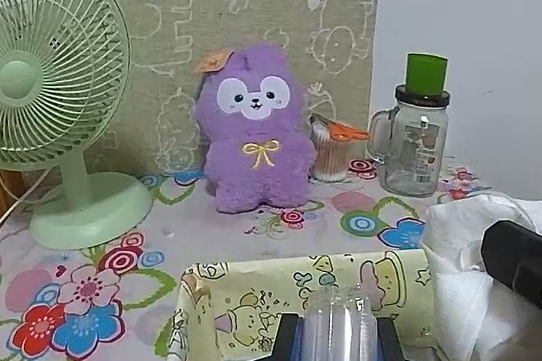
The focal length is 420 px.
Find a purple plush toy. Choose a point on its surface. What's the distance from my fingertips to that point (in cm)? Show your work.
Where the fingertips would meet: pixel (331, 328), depth ≈ 13.1 cm
Purple plush toy: pixel (250, 104), depth ≈ 48.4 cm
Forward = object depth − fingertip depth = 48.4 − 13.1 = 35.3 cm
Right of the fingertips ≈ -9.8 cm
Down from the fingertips ≈ -17.3 cm
Distance = √(forward² + right² + down²) = √(35.3² + (-9.8)² + (-17.3)²) = 40.5 cm
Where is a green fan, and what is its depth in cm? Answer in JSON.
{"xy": [28, 58], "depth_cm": 26.9}
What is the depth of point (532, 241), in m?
0.111
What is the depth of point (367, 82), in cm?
61.0
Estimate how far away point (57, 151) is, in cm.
34.7
